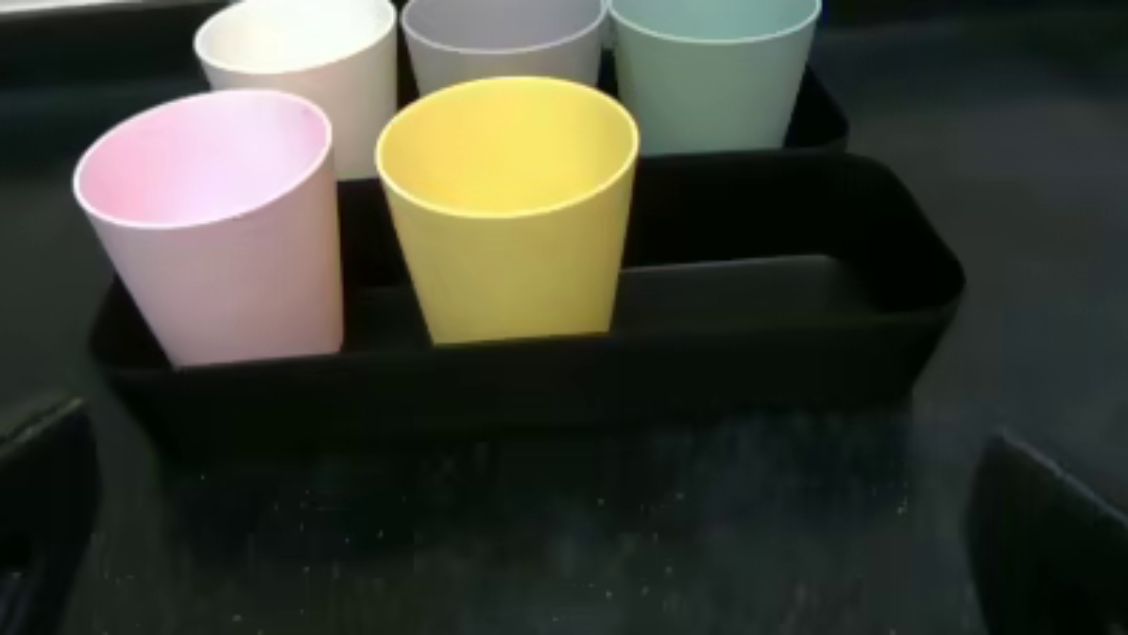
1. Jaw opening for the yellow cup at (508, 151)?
Edge to edge, the yellow cup at (508, 151) spans 6.1cm.
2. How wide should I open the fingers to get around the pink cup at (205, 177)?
To fit around the pink cup at (205, 177), the fingers should spread 6.3cm.
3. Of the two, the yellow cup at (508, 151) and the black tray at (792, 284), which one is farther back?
Of the two, the yellow cup at (508, 151) and the black tray at (792, 284), the farther is the black tray.
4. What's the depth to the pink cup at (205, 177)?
Looking through the camera, the pink cup at (205, 177) is about 28.2cm away.
